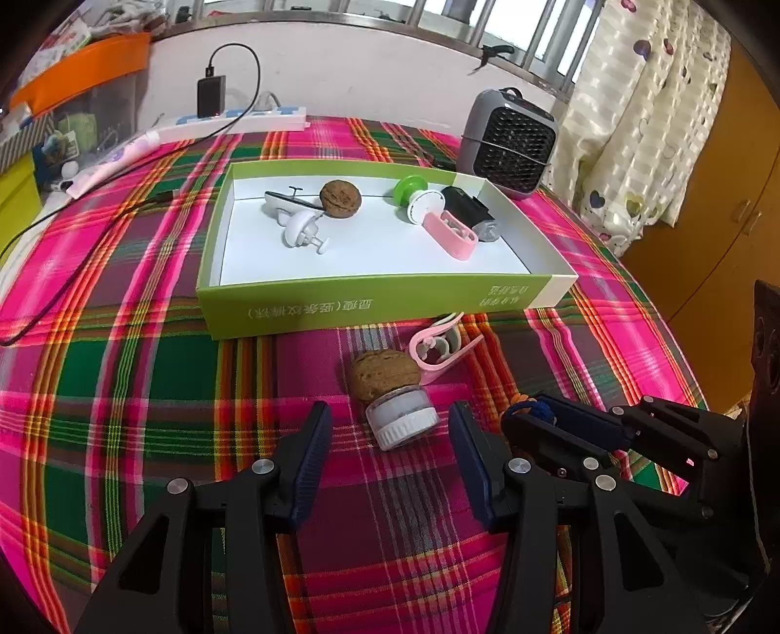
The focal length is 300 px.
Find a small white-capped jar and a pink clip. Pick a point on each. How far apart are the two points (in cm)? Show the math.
Small white-capped jar: at (402, 414), depth ~ 11.0 cm
Pink clip: at (429, 335), depth ~ 14.7 cm
Difference across the image ~ 3.3 cm
Depth difference = 14.7 - 11.0 = 3.7 cm
Straight-line distance = sqrt(difference across the image**2 + depth difference**2) = sqrt(3.3**2 + 3.7**2) = 5.0 cm
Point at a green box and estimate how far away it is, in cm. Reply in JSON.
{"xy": [293, 283], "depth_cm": 12.0}
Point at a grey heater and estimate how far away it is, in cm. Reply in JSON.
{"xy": [507, 144], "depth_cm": 27.9}
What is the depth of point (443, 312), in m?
0.17
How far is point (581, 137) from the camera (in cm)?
51.0
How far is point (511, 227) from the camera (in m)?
0.25
